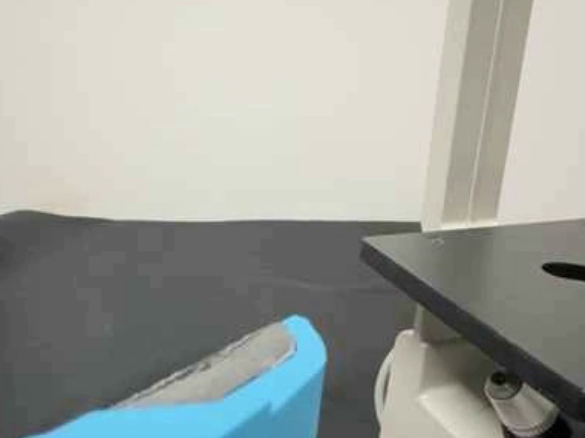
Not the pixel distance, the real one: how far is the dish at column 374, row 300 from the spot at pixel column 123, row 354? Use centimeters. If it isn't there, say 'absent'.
absent
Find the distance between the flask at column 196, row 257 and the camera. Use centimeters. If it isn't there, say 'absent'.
absent
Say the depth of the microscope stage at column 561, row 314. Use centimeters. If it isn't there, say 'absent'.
Approx. 28.4 cm.
